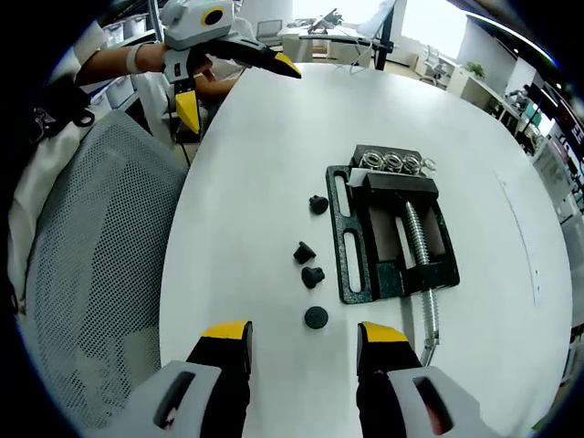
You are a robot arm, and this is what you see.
How far are the vise at [391, 233] and the spot at [234, 164] from each other? Roughly is fine. Say it as you would aloud.
twenty centimetres
What's the camera's distance to the vise at [391, 233]? Roughly is fine. Say it as you would aloud.
sixteen centimetres
Can you tell me which is farther away, the spot at [373, 118] or the spot at [228, 174]?
the spot at [373, 118]
Tell me how far into the scene the spot at [325, 165] sits, measured from the camera. Roughly is fine. Say it as you would aloud.
twenty-two centimetres
If you stretched a string from the spot at [325, 165] straight to the spot at [373, 118], how long would it be? Roughly is fine. Say it as you would aloud.
sixteen centimetres
Measure the spot at [293, 189] to the spot at [408, 83], straight line. Roughly is fine. Say it as you would aloud.
fifty-seven centimetres
Say the depth of the spot at [262, 132]. Roughly is fine. Say it as you would aloud.
twenty-five centimetres
The spot at [408, 83] or the spot at [293, 189], which one's closer?
the spot at [293, 189]
